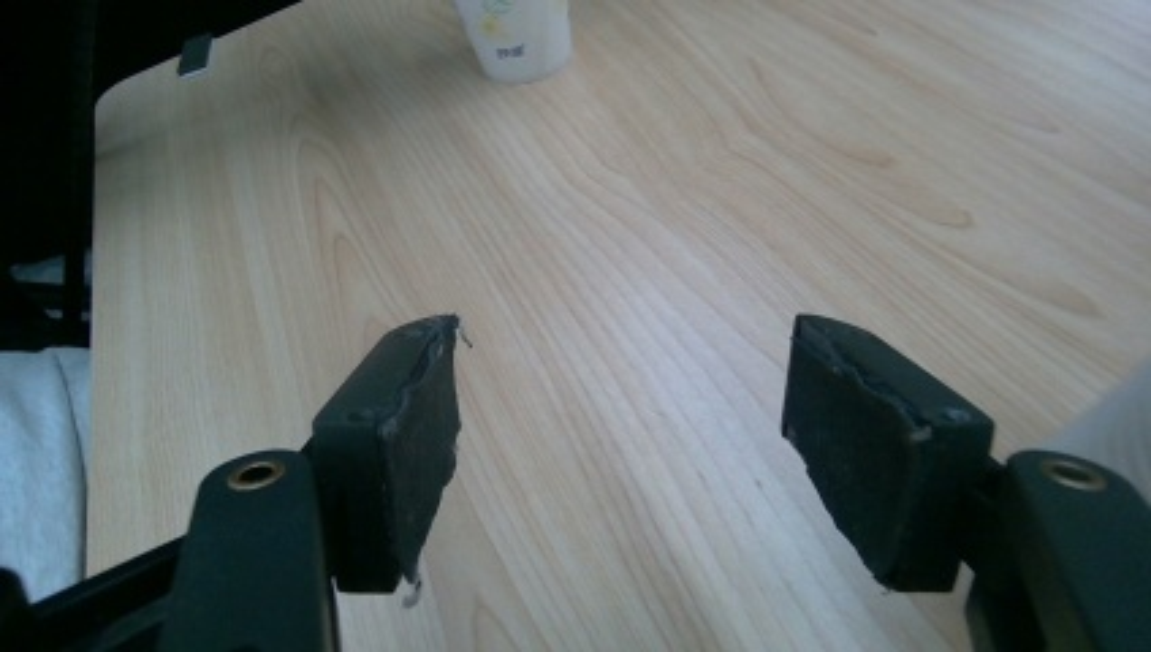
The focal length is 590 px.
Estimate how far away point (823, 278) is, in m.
0.222
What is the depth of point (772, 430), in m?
0.194
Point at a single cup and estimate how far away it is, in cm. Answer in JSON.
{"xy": [517, 33], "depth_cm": 30.1}
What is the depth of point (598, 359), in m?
0.221
